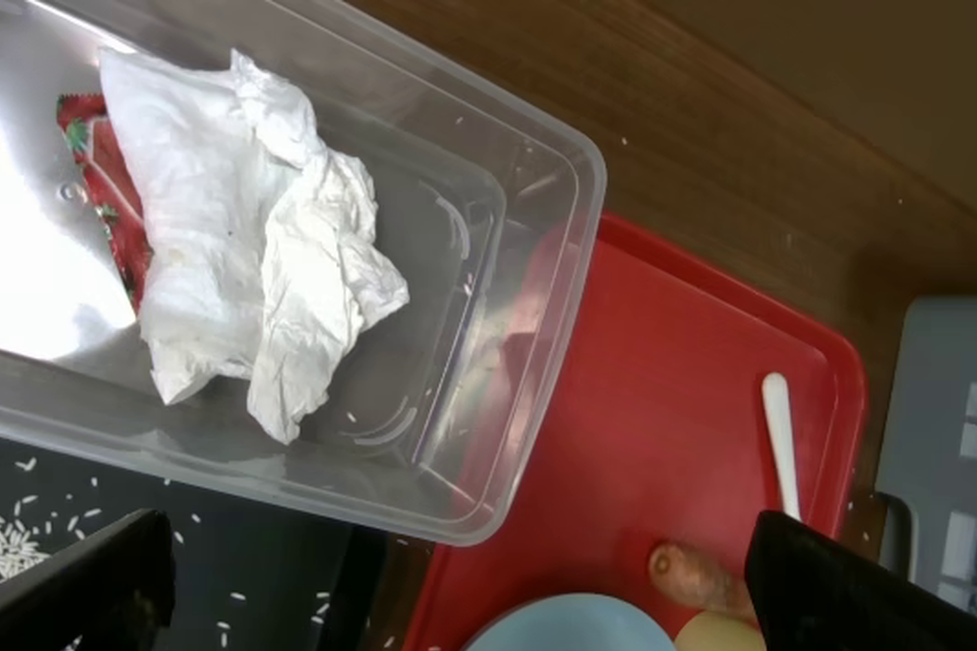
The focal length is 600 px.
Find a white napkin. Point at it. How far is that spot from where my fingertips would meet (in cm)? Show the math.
Where the fingertips would meet: at (459, 541), depth ≈ 9.5 cm
White napkin: at (273, 282), depth ≈ 28.5 cm
Ahead = object depth - fingertip depth = 28.5 - 9.5 = 19.0 cm
Right of the fingertips ≈ -9.1 cm
Down from the fingertips ≈ -5.7 cm
Straight-line distance = √(ahead² + right² + down²) = √(19.0² + (-9.1)² + (-5.7)²) = 21.8 cm
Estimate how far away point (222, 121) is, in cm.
28.2
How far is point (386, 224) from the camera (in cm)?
33.1
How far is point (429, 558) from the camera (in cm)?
33.6
